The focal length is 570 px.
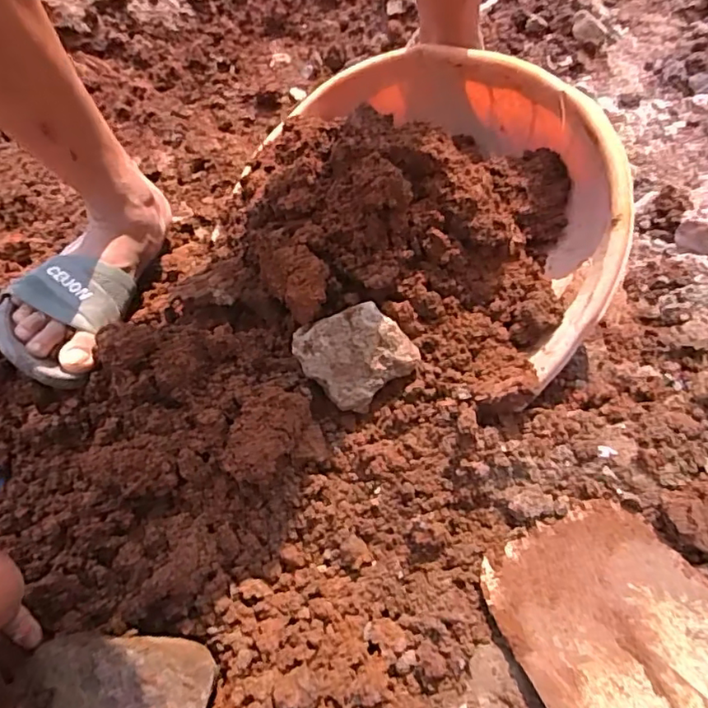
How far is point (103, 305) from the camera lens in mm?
545

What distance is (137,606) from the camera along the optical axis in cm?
42.4

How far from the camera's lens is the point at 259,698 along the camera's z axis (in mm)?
380

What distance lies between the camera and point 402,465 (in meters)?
0.50

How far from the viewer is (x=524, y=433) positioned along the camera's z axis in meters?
0.50

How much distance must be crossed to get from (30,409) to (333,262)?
30.3 centimetres

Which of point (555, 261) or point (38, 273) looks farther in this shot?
point (555, 261)

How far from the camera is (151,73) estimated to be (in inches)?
34.55

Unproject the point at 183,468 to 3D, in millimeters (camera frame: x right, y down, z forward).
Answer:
(-140, 94, 469)

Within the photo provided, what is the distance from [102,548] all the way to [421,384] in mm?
297

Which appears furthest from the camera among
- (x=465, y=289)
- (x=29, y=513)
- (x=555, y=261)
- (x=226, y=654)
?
(x=555, y=261)

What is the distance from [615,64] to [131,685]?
932 millimetres

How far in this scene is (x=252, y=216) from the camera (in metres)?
0.58

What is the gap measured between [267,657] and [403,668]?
0.10 metres

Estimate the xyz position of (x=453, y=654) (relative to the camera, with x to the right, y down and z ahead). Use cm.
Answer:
(7.2, 21.9, 41.6)

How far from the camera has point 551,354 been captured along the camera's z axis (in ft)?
1.70

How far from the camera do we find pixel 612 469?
48.5 centimetres

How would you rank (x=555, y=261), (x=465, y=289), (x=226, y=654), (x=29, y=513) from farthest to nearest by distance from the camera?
(x=555, y=261)
(x=465, y=289)
(x=29, y=513)
(x=226, y=654)

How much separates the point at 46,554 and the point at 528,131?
2.067 ft

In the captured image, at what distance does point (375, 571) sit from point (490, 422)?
157mm

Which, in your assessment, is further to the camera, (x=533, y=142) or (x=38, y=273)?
(x=533, y=142)

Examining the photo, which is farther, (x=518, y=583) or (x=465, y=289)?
(x=465, y=289)

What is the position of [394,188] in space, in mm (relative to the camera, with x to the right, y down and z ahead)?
(36, -144, 499)
